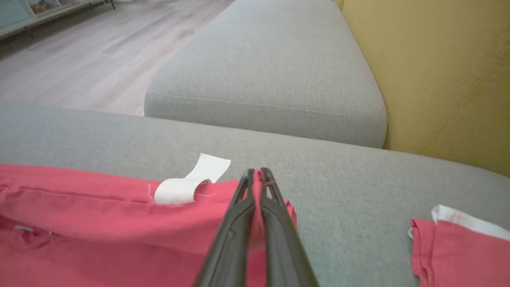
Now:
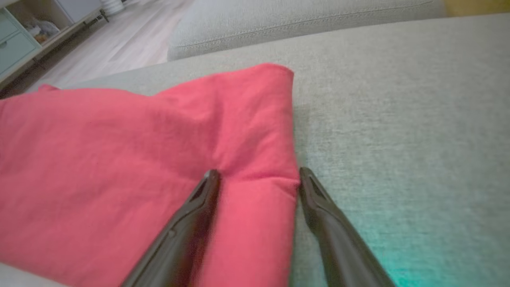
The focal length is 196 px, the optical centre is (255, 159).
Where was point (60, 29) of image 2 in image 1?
[62, 4]
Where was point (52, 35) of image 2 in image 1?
[52, 8]
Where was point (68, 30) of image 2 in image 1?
[70, 8]
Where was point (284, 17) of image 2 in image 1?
[251, 98]
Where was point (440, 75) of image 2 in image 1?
[302, 236]
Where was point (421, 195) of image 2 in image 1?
out of view
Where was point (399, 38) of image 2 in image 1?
[303, 178]
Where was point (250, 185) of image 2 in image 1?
out of view
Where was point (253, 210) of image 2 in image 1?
out of view
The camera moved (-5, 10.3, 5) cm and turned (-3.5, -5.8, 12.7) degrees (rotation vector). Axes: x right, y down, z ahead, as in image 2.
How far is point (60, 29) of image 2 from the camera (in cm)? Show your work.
Match in image 1: (62, 4)
Lens distortion: too large to triangulate
Depth: about 183.0 cm
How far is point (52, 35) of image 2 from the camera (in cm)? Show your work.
Match in image 1: (52, 8)
Lens distortion: too large to triangulate
Depth: about 174.8 cm
